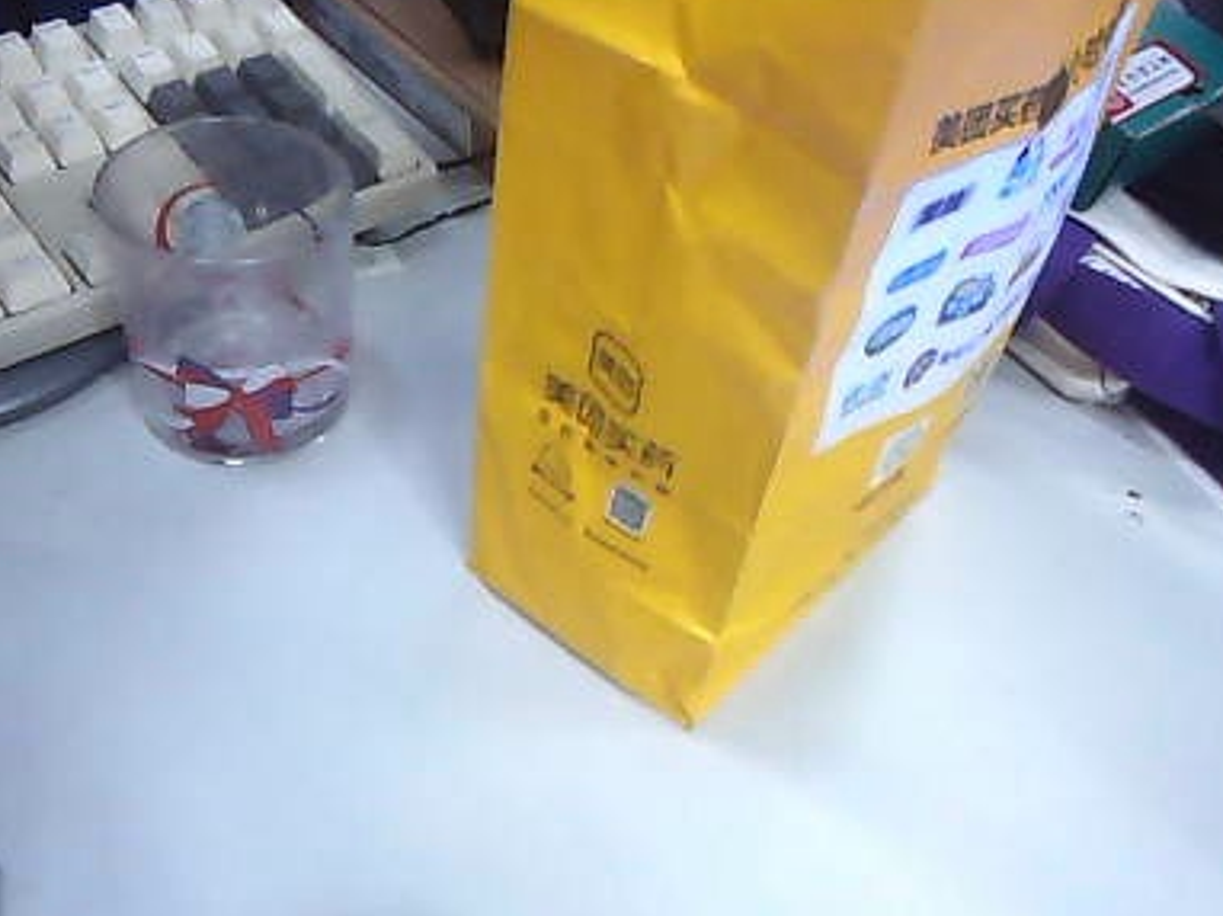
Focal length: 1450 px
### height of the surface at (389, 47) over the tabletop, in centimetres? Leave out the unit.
2.4

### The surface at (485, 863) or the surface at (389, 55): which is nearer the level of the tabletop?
surface at (485, 863)

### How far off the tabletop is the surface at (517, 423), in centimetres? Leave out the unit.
7.7

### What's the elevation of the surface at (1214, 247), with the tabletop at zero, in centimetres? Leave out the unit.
4.2

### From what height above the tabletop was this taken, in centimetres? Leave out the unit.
35.8

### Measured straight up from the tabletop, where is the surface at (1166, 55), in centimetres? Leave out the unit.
8.9

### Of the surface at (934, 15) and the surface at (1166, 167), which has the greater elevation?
surface at (934, 15)

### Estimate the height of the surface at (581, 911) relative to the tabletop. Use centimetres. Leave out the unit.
0.0

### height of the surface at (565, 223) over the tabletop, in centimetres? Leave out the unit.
15.0

